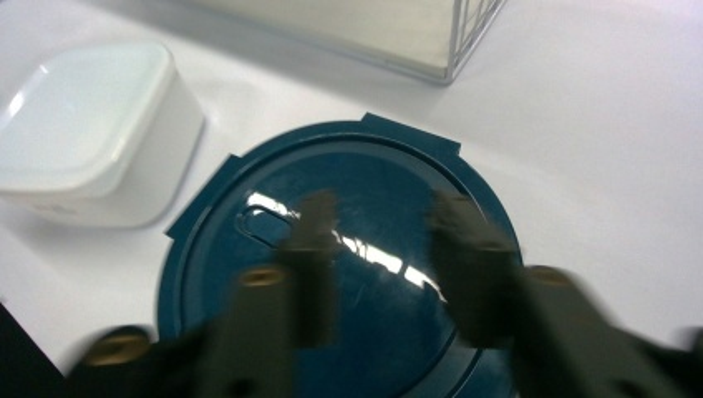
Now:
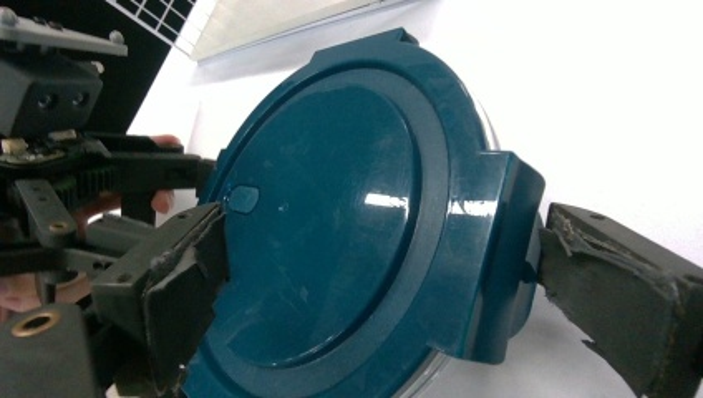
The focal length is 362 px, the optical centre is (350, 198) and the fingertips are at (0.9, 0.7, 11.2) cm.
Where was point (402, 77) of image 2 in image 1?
[458, 189]
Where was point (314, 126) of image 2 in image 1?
[363, 194]
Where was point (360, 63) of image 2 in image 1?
[418, 154]
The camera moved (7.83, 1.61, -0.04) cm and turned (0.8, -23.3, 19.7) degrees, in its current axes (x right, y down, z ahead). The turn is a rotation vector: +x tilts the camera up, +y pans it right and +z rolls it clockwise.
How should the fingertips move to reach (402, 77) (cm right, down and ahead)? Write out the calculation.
In image 1: (458, 189)
Lens distortion: small
With the camera's turn undone = (458, 189) rotated by (-0.8, 23.3, -19.7) degrees = (637, 119)
Shift in x = 637 - 402 = 235 px
Pixels from centre = 637 - 350 = 287 px
Depth = (focal length * move right - pixels from centre * move ahead) / shift = (362 * 7.83 - 287 * (-0.04)) / 235 = (2834.46 - (-11.48)) / 235 = 2845.94 / 235 = 12.1 cm
Right of the camera = (x - centre x) * depth / focal length = (402 - 350) * 12.1 / 362 = 1.7 cm
Down from the camera = (y - centre y) * depth / focal length = (77 - 198) * 12.1 / 362 = -4.0 cm
From the fingertips = (right, down, depth) - fingertips = (1.7, -4.0, 12.1) - (0.9, 0.7, 11.2) = (0.8, -4.7, 0.9) cm
Between the fingers? no
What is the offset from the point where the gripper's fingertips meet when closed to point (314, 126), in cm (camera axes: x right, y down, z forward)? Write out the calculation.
In image 1: (363, 194)
Lens distortion: small
With the camera's turn undone = (363, 194) rotated by (-0.8, 23.3, -19.7) degrees = (517, 167)
Shift in x = 517 - 314 = 203 px
Pixels from centre = 517 - 350 = 167 px
Depth = (focal length * move right - pixels from centre * move ahead) / shift = (362 * 7.83 - 167 * (-0.04)) / 203 = (2834.46 - (-6.68)) / 203 = 2841.14 / 203 = 14.0 cm
Right of the camera = (x - centre x) * depth / focal length = (314 - 350) * 14.0 / 362 = -1.4 cm
Down from the camera = (y - centre y) * depth / focal length = (126 - 198) * 14.0 / 362 = -2.8 cm
From the fingertips = (right, down, depth) - fingertips = (-1.4, -2.8, 14.0) - (0.9, 0.7, 11.2) = (-2.3, -3.5, 2.8) cm
Between the fingers? no
